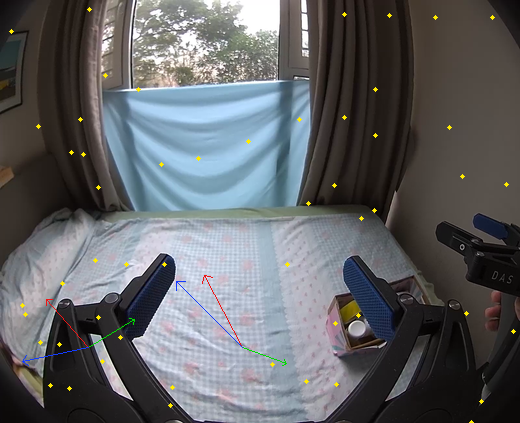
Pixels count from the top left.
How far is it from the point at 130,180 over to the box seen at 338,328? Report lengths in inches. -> 52.8 in.
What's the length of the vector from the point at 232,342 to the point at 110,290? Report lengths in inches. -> 19.7 in.
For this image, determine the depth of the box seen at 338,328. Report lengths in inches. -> 16.5 in.
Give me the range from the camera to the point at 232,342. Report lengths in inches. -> 18.0 in.
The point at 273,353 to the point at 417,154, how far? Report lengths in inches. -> 42.2 in.
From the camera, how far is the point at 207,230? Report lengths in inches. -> 33.9 in.
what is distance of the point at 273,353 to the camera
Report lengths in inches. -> 17.0 in.
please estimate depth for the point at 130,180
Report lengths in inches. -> 43.6 in.
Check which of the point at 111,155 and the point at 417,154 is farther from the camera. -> The point at 111,155.
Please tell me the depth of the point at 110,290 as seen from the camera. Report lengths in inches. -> 21.3 in.
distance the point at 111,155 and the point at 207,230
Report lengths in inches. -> 30.5 in.
